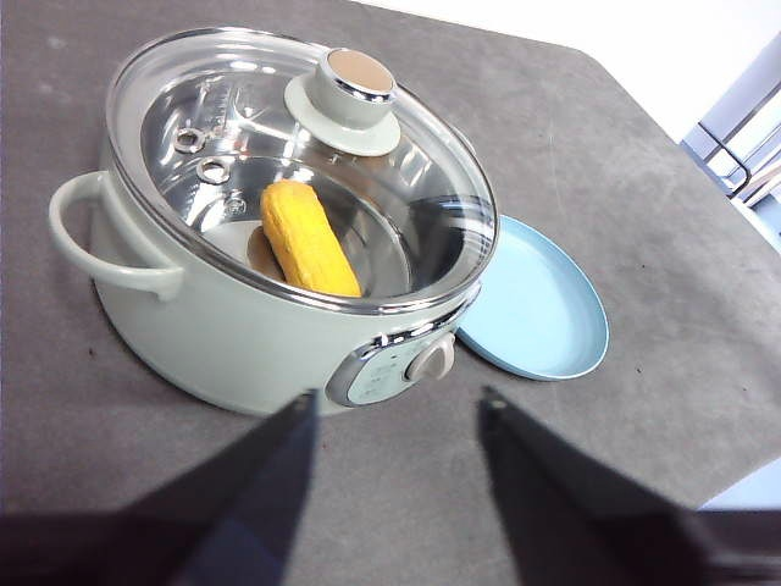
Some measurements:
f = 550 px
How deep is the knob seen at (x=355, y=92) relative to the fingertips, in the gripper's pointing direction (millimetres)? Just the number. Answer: 194
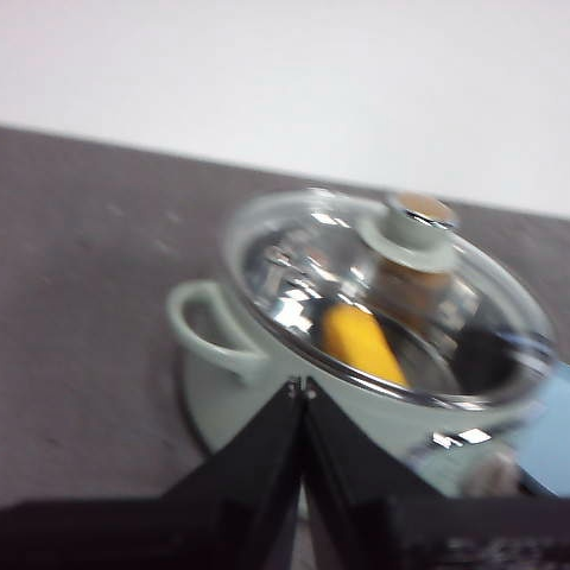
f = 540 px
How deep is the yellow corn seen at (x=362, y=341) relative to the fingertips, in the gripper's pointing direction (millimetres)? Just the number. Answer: 240
